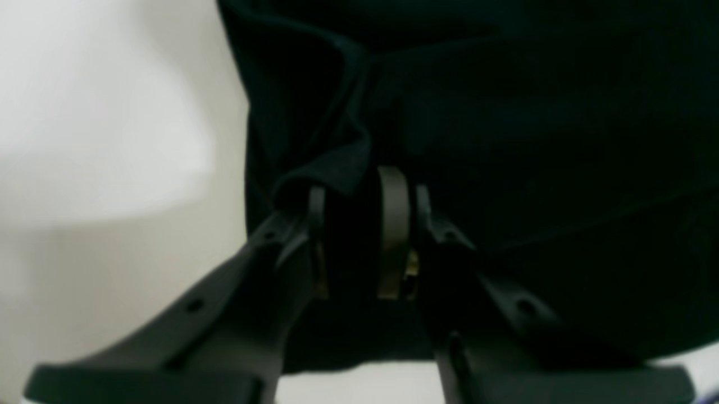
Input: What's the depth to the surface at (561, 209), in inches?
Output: The surface at (561, 209) lies at roughly 5.3 in from the camera.
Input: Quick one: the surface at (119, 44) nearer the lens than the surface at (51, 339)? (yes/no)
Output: Yes.
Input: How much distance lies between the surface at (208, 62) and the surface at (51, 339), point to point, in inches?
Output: The direct distance between the surface at (208, 62) and the surface at (51, 339) works out to 6.7 in.
